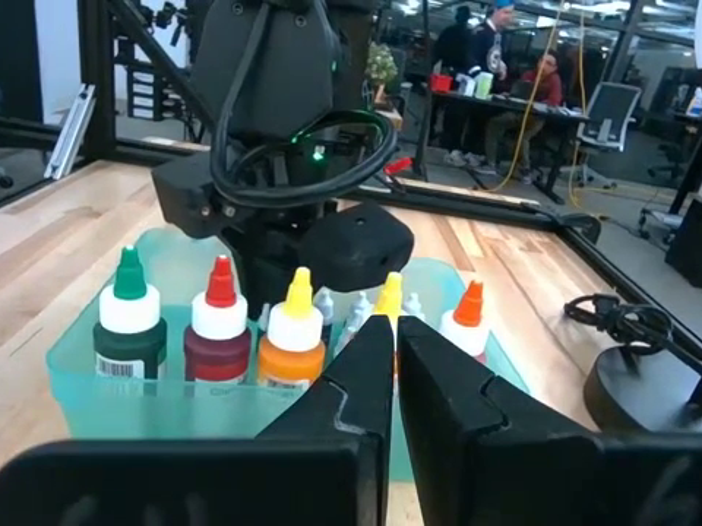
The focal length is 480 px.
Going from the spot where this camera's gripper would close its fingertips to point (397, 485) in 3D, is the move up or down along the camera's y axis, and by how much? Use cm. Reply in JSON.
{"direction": "down", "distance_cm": 11.0}

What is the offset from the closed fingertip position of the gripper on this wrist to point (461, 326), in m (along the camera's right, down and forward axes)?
(0.047, 0.015, 0.143)

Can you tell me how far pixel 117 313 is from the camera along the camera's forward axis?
0.215 m

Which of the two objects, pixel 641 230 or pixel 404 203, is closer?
pixel 404 203

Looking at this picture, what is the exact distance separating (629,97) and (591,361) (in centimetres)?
373.3

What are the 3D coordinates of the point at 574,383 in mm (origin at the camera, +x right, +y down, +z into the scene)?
(186, 100, 390)

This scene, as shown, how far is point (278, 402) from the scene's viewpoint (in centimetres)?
22.1

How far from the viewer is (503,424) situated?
0.061m

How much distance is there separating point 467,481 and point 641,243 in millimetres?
3842

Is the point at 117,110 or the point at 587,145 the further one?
the point at 587,145

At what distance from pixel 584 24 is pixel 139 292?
3955 millimetres

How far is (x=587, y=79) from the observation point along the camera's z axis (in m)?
3.462

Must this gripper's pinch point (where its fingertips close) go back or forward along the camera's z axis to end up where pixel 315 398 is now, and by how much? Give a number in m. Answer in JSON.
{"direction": "back", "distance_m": 0.041}

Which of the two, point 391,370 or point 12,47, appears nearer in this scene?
point 391,370

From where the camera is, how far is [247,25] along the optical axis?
0.207 m

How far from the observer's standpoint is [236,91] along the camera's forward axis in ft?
0.691

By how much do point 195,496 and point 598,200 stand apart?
14.852 ft

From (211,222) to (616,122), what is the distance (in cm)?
395.4

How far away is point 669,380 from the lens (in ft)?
1.230

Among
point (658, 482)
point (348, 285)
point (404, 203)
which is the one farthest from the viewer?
point (404, 203)

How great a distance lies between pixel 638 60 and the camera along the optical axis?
12.244 ft

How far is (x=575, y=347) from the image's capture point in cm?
44.4

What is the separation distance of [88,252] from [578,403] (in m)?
0.462

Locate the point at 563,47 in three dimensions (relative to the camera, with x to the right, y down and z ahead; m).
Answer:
(1.524, -1.543, 3.355)

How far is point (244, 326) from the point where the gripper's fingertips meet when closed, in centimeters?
14.8

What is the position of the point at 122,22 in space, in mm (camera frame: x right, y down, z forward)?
(-311, -327, 646)

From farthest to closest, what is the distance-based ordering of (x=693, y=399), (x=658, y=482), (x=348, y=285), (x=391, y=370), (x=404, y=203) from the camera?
(x=404, y=203) → (x=693, y=399) → (x=348, y=285) → (x=391, y=370) → (x=658, y=482)
